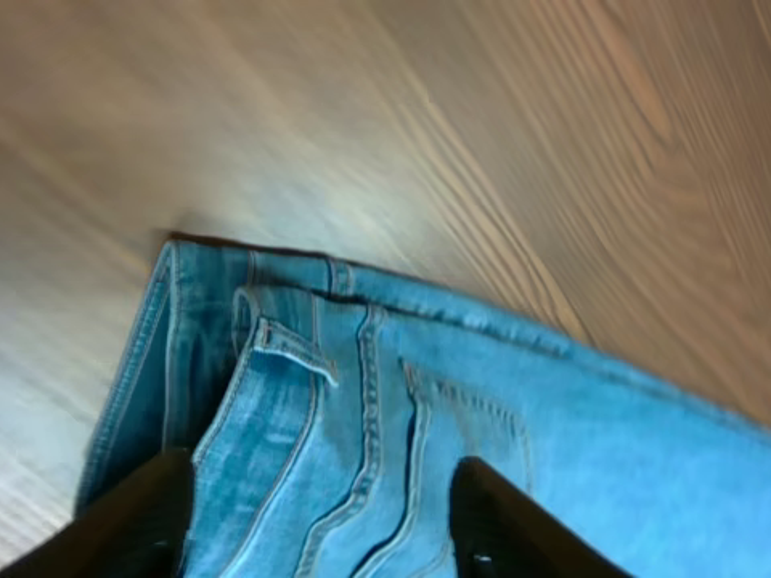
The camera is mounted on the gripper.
From the fingertips, how far forward (along the gripper axis) is the jeans at (x=651, y=466), in cm? Digits only.
22.6

How far is the jeans at (x=651, y=466) laterally from where the fingertips are, in cm? Digits only. Count right as positive.
+24.9

